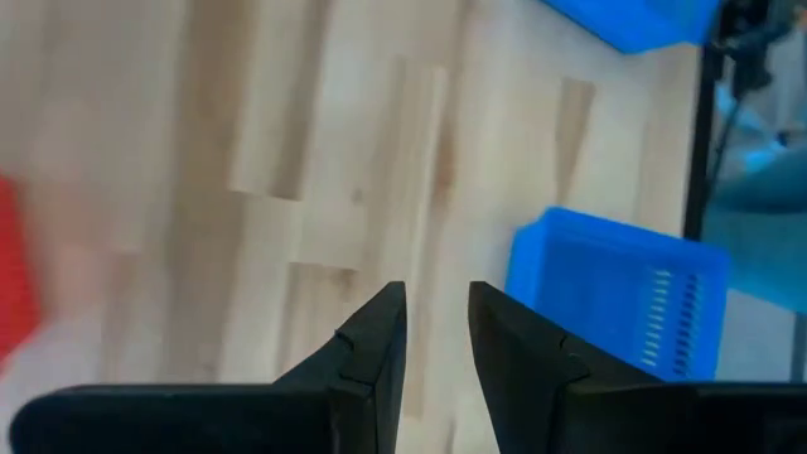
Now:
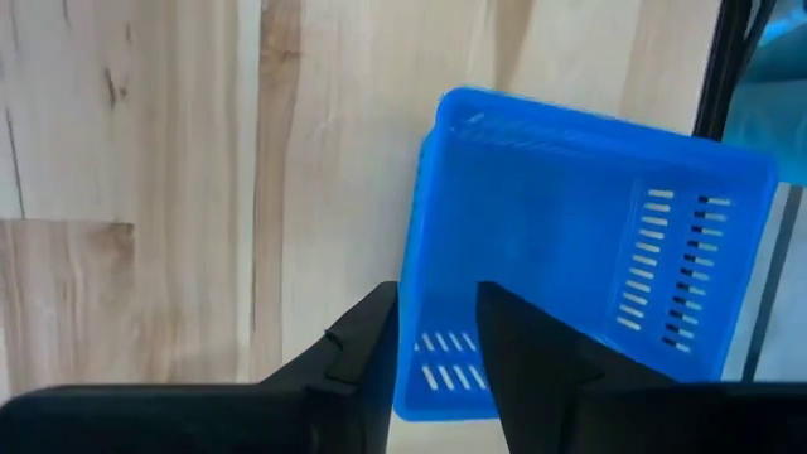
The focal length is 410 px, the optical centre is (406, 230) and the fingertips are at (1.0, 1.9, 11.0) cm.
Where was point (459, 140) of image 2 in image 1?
[550, 238]
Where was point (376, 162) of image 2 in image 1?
[488, 245]
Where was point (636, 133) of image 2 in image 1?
[650, 237]
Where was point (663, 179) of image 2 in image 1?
[665, 265]
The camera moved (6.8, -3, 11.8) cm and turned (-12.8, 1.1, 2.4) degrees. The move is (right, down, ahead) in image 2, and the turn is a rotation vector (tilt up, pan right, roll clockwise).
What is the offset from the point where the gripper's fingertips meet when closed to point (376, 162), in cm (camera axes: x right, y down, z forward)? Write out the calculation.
Match in image 1: (488, 245)
Lens distortion: small
Without the rotation = (488, 245) rotated by (12.8, -1.1, -2.4) degrees = (480, 149)
Shift in x = 480 − 376 = 104 px
Pixels from centre = 480 − 406 = 74 px
Depth = (focal length × move right − pixels from centre × move ahead) ÷ shift = (410 × 6.8 − 74 × 11.8) ÷ 104 = (2788 − 873.2) ÷ 104 = 1914.8 ÷ 104 = 18.4 cm
Right of the camera = (x − centre x) × depth ÷ focal length = (376 − 406) × 18.4 ÷ 410 = -1.3 cm
Down from the camera = (y − centre y) × depth ÷ focal length = (162 − 230) × 18.4 ÷ 410 = -3.1 cm
Offset = (right, down, depth) − fingertips = (-1.3, -3.1, 18.4) − (1.0, 1.9, 11.0) = (-2.3, -5.0, 7.4) cm
Between the fingers? no
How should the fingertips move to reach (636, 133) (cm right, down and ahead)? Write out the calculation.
Match in image 1: (650, 237)
Lens distortion: small
Without the rotation = (650, 237) rotated by (12.8, -1.1, -2.4) degrees = (643, 134)
Shift in x = 643 − 636 = 7 px, too small to triangulate
Depth ≈ 14.4 cm
Right of the camera ≈ 8.2 cm
Down from the camera ≈ -3.5 cm
Offset = (right, down, depth) − fingertips = (8.2, -3.5, 14.4) − (1.0, 1.9, 11.0) = (7.2, -5.4, 3.4) cm
Between the fingers? no
